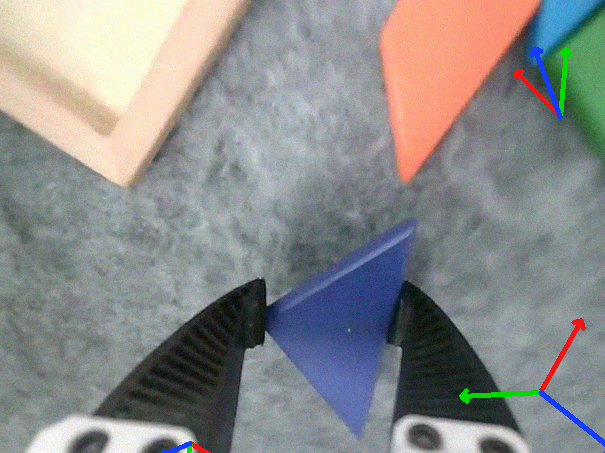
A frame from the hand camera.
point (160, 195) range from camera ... 120 mm
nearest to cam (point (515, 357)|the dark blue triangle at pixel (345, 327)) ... the dark blue triangle at pixel (345, 327)
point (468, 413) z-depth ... 80 mm
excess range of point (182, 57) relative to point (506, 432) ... 24 mm
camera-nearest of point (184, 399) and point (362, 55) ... point (184, 399)
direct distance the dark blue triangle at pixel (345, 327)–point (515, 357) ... 63 mm
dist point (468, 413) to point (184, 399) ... 53 mm
